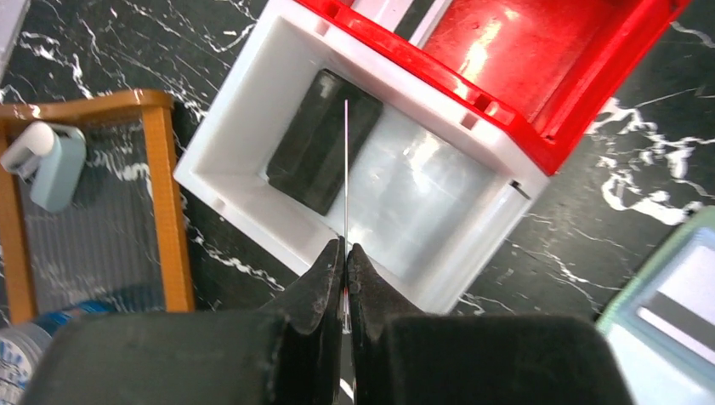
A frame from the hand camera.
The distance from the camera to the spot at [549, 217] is 0.24 metres.
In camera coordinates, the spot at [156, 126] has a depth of 0.28 metres.
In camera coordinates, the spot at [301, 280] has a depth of 0.10 metres.
